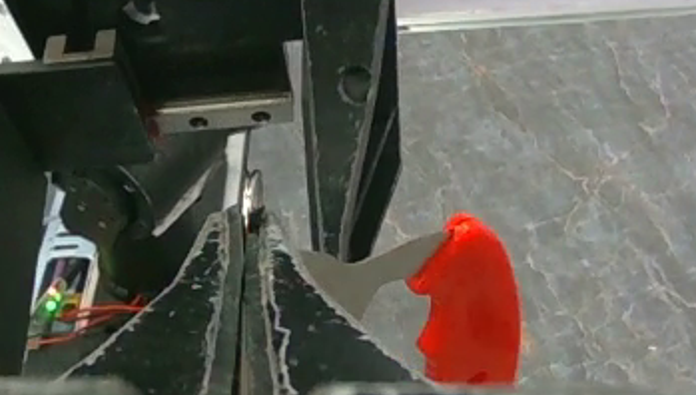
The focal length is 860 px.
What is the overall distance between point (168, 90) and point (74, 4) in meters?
0.041

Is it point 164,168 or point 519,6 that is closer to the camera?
point 164,168

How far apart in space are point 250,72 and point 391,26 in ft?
0.194

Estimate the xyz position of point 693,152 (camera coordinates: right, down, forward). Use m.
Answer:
(0.219, -0.030, 0.578)

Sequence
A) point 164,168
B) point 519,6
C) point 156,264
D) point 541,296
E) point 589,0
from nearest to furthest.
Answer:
point 164,168
point 156,264
point 541,296
point 519,6
point 589,0

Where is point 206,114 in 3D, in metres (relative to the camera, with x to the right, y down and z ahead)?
(-0.044, -0.026, 0.261)

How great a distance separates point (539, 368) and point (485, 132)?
0.593ft

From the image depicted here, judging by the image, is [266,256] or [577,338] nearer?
[266,256]

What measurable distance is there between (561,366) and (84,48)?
0.331 m

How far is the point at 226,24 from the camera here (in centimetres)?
22.0

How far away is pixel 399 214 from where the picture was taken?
0.555 metres

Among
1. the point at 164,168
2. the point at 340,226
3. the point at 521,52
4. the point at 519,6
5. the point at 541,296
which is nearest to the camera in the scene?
the point at 340,226

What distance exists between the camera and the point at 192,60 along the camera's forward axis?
246 mm

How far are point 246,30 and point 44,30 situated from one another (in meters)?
0.060

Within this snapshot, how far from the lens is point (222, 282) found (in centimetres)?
10.8

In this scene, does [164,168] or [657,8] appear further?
[657,8]

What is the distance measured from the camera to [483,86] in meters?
0.633

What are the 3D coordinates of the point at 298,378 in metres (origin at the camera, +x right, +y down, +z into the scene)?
(-0.005, 0.016, 0.079)

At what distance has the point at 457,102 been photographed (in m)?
0.622

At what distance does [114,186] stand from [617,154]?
0.334 metres

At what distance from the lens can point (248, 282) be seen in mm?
110

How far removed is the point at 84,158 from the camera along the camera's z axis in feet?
0.863

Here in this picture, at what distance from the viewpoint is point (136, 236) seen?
436mm
